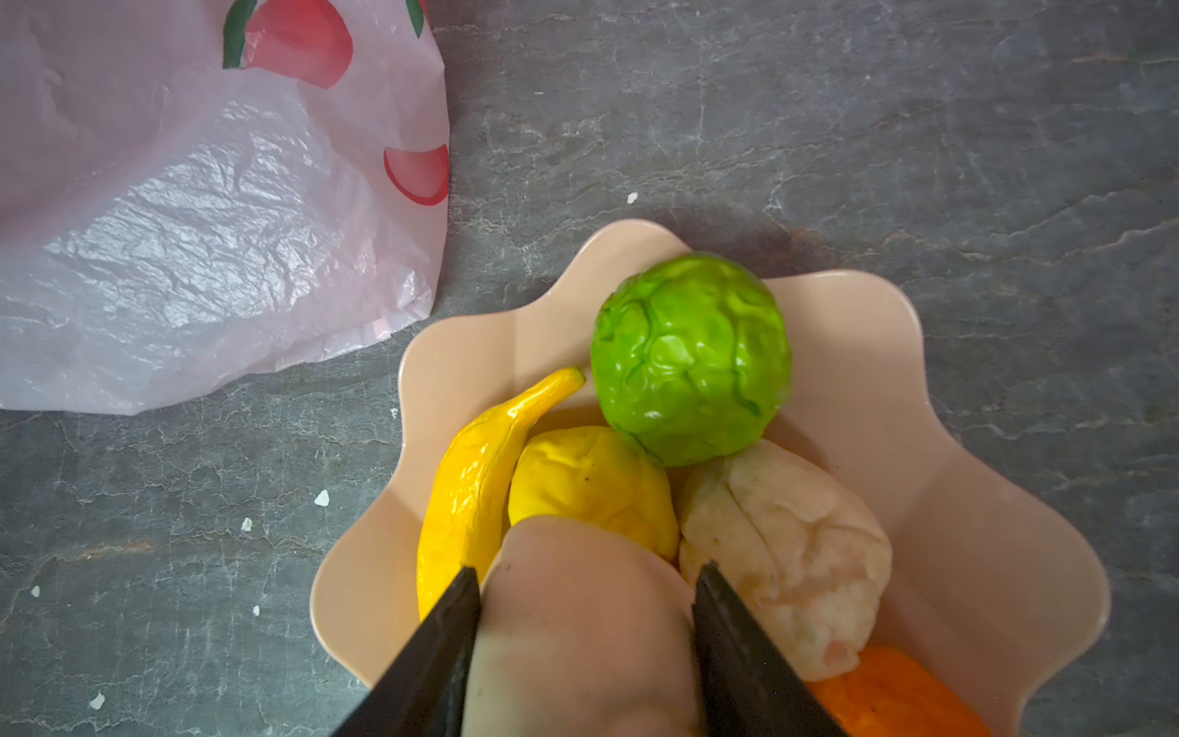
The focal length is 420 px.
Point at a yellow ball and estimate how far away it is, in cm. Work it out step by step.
Location: (587, 478)
Edge pixels: (516, 466), (672, 502)
Apparent span = √((672 − 516)² + (502 − 466)²) = 160 px
True span ≈ 6.1 cm
Depth = focal length × true span / apparent span = 420 × 6.1 / 160 = 16.0 cm
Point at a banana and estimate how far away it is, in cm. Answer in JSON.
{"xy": [471, 471], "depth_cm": 16.7}
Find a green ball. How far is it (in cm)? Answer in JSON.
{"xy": [692, 357], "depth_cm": 11.9}
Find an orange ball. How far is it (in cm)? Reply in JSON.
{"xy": [894, 702], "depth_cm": 11.7}
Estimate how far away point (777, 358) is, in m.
0.128
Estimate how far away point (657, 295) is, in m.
0.126
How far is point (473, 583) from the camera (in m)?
0.088
